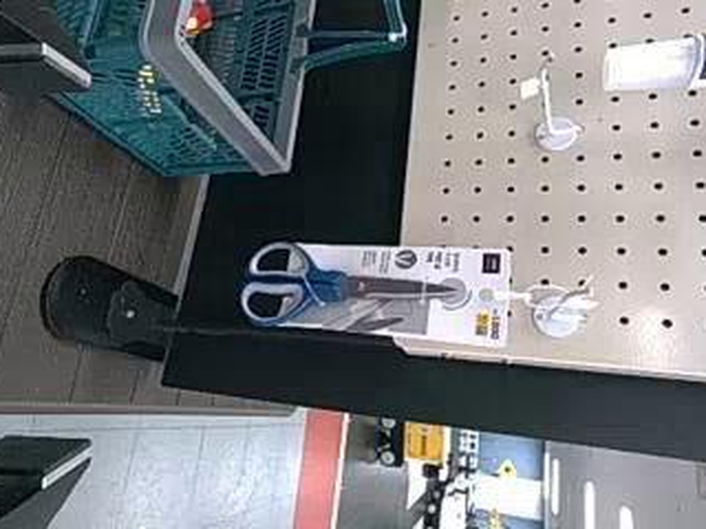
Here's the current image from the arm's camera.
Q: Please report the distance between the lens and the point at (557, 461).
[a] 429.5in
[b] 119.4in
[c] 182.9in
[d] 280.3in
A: [c] 182.9in
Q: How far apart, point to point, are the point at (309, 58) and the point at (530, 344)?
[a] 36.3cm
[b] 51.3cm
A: [a] 36.3cm
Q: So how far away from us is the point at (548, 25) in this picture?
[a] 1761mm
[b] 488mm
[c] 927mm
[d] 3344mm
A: [b] 488mm
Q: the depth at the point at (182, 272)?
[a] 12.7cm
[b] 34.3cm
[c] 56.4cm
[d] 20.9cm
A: [c] 56.4cm
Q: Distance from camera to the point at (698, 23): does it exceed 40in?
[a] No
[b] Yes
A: [a] No
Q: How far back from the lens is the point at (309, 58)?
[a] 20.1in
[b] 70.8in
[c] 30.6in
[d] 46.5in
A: [a] 20.1in
